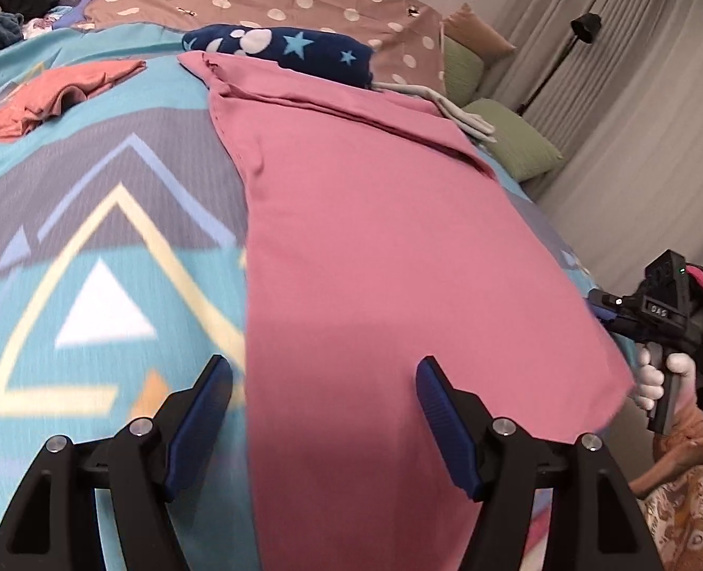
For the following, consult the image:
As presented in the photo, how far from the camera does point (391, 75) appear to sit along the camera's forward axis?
3.420ft

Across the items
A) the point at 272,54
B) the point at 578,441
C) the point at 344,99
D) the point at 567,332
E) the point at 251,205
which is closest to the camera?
the point at 578,441

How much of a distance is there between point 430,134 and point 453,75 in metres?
1.30

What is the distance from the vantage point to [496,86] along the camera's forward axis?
4.733 feet

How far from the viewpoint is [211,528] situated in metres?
0.07

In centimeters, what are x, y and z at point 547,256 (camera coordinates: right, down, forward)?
(23.2, -3.2, 33.4)

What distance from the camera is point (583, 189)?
114.2cm

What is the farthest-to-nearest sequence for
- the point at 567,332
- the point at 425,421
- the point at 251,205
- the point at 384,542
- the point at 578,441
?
the point at 567,332, the point at 251,205, the point at 425,421, the point at 384,542, the point at 578,441

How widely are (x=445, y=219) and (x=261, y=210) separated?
0.505ft

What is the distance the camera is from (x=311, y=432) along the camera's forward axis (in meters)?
0.11

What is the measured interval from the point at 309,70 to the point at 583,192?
1.30 meters

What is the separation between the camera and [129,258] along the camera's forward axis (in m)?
0.12

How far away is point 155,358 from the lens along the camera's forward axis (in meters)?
0.10

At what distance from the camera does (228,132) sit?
0.20 meters

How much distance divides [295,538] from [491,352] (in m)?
0.14

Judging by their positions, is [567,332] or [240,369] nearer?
[240,369]

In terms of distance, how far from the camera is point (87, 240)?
0.12 metres

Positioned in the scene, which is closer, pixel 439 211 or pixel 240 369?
pixel 240 369

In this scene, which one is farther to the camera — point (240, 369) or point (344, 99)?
point (344, 99)

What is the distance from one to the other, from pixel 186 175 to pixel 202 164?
17 millimetres

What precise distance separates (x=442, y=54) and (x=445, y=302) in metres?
1.55

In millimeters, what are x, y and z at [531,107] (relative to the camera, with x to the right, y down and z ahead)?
(931, -885, 1287)

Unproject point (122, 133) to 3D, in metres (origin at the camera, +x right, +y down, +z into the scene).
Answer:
(-0.169, -0.114, 0.180)
